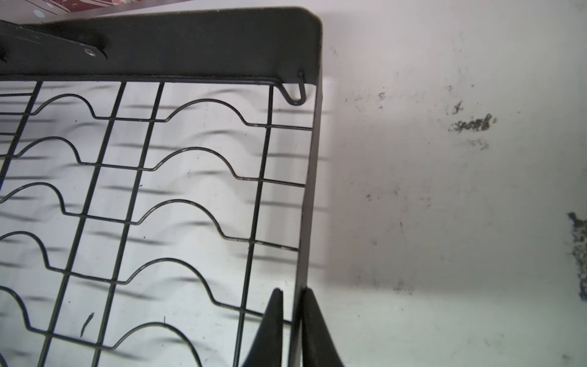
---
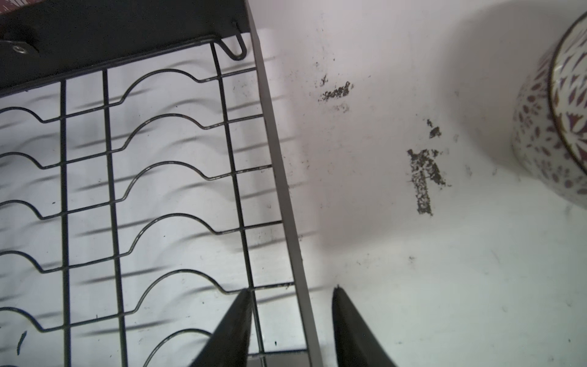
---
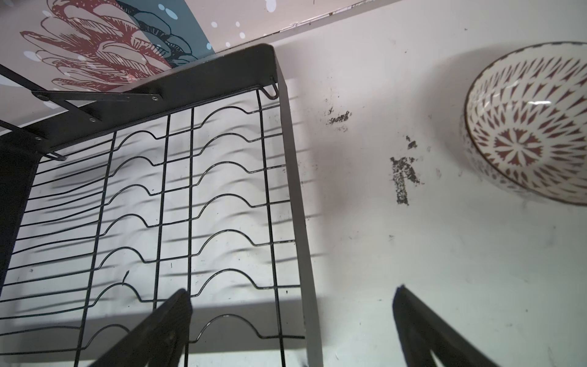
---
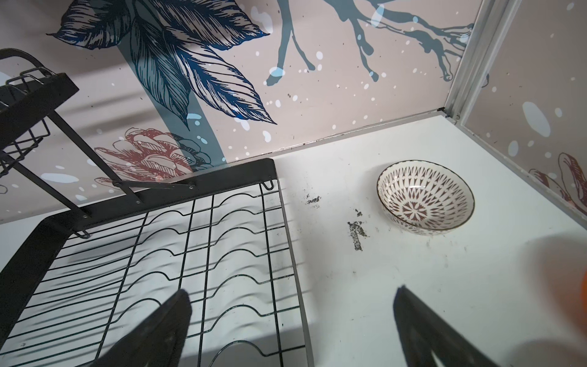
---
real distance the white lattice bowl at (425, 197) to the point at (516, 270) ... 12.4 centimeters
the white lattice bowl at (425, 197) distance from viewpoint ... 31.6 centimeters
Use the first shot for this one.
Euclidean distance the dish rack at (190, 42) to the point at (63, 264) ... 17.8 centimeters
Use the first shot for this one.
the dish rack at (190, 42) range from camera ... 13.0 centimeters
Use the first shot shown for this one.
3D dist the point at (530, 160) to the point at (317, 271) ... 15.4 centimeters
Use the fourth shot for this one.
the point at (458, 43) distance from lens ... 41.7 centimeters
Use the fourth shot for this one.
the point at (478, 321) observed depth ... 22.8 centimeters
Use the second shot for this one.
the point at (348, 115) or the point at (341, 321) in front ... the point at (341, 321)
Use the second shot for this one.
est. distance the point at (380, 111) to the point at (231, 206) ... 13.7 centimeters
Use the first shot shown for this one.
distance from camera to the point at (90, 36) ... 13.4 centimeters
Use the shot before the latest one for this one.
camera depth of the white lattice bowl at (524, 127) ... 18.0 centimeters
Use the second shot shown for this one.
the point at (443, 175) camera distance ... 15.3 centimeters
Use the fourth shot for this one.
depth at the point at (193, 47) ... 36.1 centimeters
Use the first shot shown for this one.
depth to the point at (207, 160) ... 15.3 centimeters
